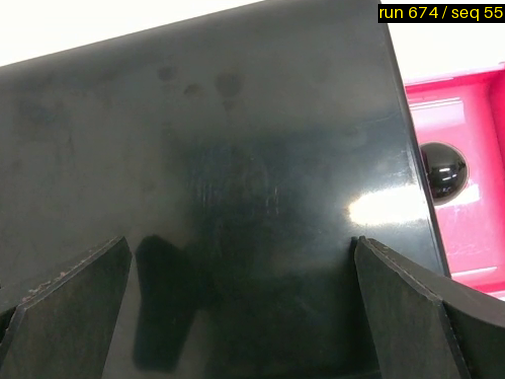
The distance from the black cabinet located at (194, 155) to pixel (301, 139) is four centimetres.
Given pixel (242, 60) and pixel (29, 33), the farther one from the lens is pixel (29, 33).
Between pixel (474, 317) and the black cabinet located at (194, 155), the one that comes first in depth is pixel (474, 317).
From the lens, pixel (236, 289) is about fifteen centimetres away.
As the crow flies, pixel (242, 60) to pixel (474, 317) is thirteen centimetres.
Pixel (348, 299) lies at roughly fifteen centimetres from the camera.
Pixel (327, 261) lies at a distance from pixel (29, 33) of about thirty-eight centimetres.
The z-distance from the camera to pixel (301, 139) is sixteen centimetres.
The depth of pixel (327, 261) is fifteen centimetres.
